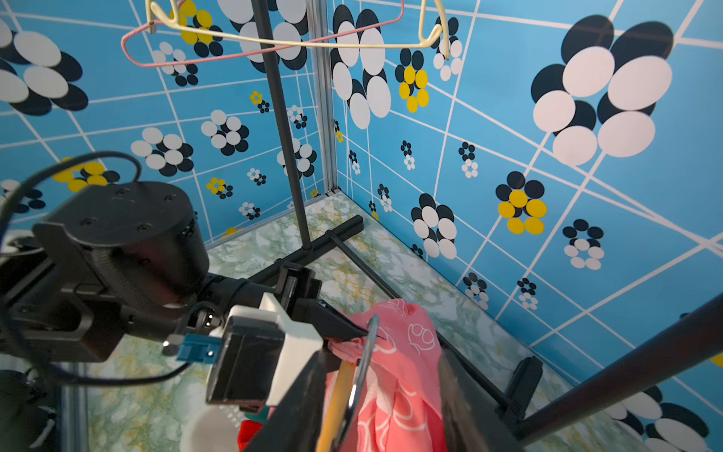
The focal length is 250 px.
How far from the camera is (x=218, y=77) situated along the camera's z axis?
1.982 feet

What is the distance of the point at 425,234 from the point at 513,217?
25.6cm

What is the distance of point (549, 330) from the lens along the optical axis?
53.5 cm

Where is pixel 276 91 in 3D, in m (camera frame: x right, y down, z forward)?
(-0.168, -0.207, 0.429)

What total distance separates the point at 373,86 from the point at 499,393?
69.8 cm

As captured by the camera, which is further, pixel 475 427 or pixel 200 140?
pixel 200 140

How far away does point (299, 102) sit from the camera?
77.7 centimetres

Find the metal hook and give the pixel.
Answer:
[369,344]

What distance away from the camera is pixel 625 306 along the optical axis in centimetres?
41.2

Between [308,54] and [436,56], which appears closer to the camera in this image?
[436,56]

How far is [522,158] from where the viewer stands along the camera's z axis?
44.7 cm

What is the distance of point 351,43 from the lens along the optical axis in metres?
0.65

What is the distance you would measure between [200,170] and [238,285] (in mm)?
606

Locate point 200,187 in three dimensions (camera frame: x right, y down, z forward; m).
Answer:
(-0.483, -0.087, 0.694)

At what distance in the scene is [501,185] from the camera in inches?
19.51

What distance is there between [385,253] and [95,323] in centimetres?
62.2

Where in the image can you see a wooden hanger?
(336,399)

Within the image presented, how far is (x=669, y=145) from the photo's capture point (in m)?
0.31

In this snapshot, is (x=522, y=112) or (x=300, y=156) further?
(x=300, y=156)
